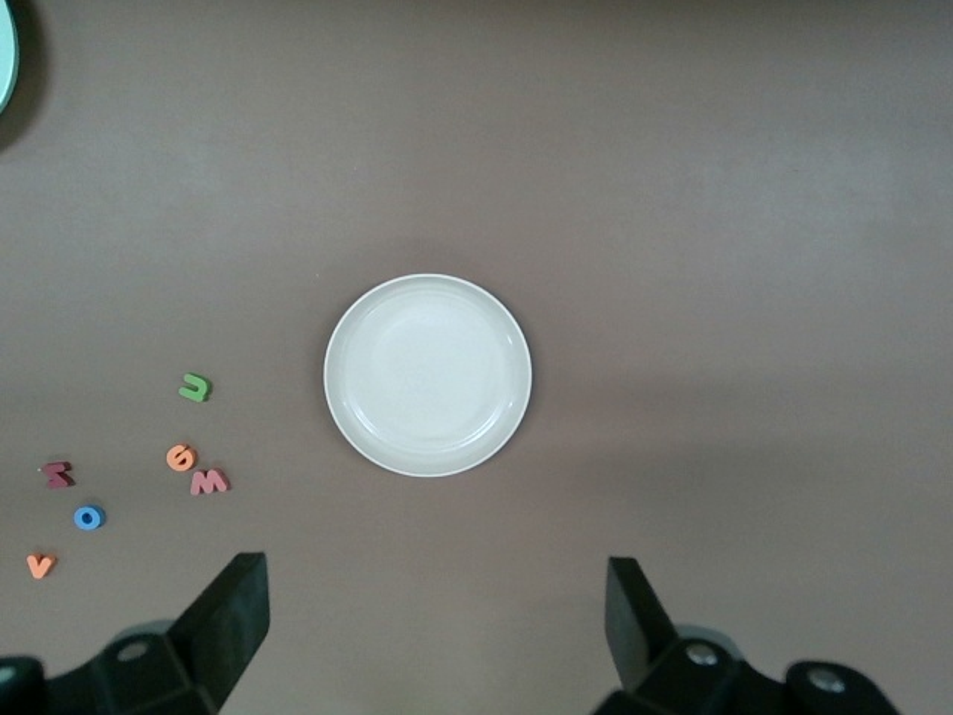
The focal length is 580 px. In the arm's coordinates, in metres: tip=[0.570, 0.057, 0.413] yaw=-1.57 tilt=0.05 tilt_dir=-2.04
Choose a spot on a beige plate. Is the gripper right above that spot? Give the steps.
Beige plate: pixel (428, 374)
Where the gripper would land: (446, 363)
Gap right in the image ≈ -0.019 m
Gap up in the image ≈ -0.011 m
Image right, in the arm's axes = (cos(yaw), sin(yaw)) = (cos(-1.57), sin(-1.57)) = (0.001, -1.000)
Image up, in the arm's axes = (-sin(yaw), cos(yaw)) = (1.000, 0.001)
Move = gap right × image right + gap up × image up = -0.019 × (0.001, -1.000) + (-0.011) × (1.000, 0.001) = (-0.011, 0.019) m
Target = tip + move = (0.570, 0.057) + (-0.011, 0.019) = (0.559, 0.076) m
Length of the move = √((-0.011)² + 0.019²) = 0.022 m
Lined up (within 0.02 m)? 0.022 ≥ 0.02, so no
